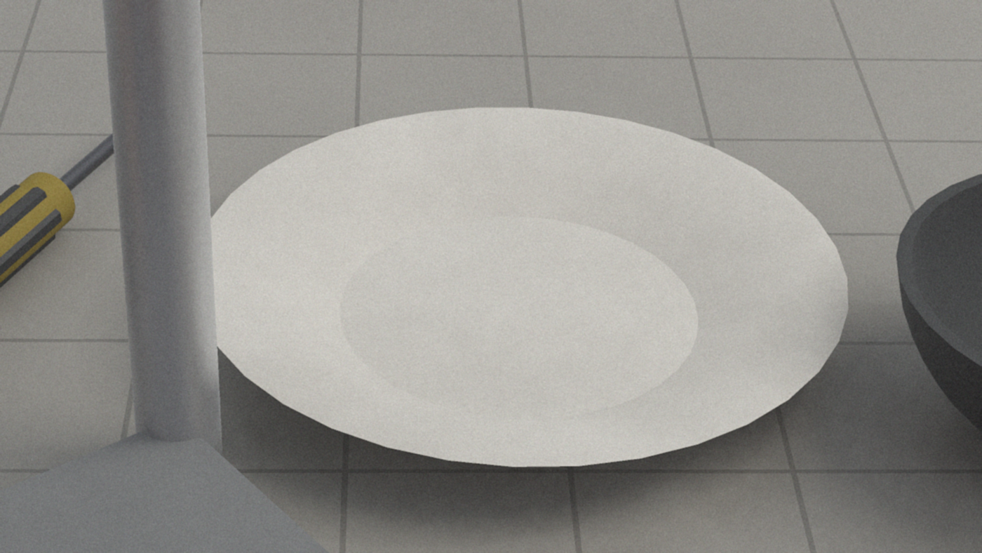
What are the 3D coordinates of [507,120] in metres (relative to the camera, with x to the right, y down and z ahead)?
(0.004, -0.038, 0.521)

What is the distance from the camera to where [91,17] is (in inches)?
23.44

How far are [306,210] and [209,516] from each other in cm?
11.0

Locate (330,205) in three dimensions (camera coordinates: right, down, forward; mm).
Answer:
(-37, -16, 493)

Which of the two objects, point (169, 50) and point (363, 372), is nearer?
point (169, 50)

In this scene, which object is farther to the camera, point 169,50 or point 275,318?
point 275,318

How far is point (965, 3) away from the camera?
2.032 feet

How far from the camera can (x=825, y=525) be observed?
0.419 meters

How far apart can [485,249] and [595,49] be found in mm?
115

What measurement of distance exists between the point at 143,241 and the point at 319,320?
0.251ft

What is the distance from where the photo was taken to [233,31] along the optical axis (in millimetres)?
591

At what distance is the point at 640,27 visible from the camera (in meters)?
0.600

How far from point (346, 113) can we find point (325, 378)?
13.4 centimetres

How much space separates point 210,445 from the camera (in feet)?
1.363

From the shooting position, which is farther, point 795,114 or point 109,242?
point 795,114

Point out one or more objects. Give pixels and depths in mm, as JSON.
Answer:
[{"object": "plate", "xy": [523, 287], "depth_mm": 480}]

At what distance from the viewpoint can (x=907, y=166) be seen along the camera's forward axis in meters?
0.539

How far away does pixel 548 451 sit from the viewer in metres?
0.411
